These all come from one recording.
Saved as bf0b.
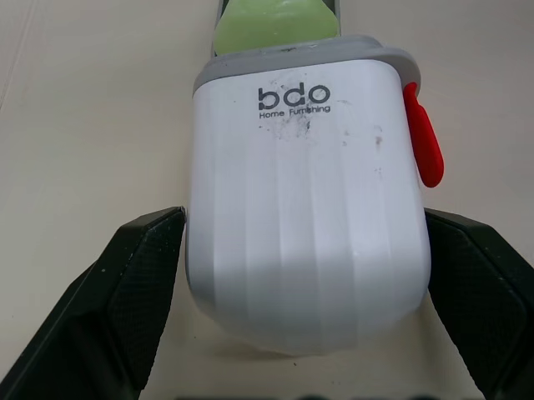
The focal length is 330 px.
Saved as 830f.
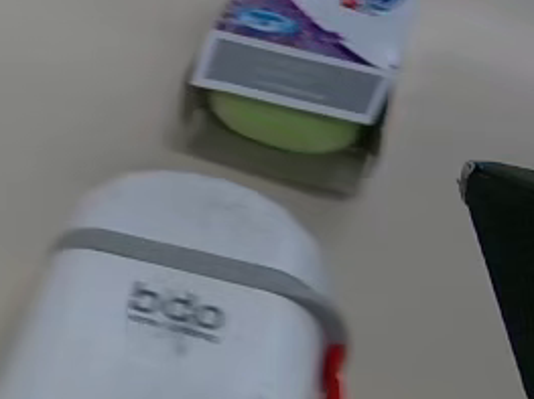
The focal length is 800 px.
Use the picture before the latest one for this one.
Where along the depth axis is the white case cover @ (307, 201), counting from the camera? Around 76 mm
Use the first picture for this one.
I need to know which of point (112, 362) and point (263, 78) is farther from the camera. Point (263, 78)
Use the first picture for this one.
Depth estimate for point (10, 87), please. Around 173 mm
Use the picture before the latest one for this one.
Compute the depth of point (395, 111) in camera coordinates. Around 86 mm
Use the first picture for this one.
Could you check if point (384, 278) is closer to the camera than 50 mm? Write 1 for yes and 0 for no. 0
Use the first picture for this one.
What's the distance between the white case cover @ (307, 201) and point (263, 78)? Around 40 mm
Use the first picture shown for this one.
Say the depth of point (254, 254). Around 72 mm
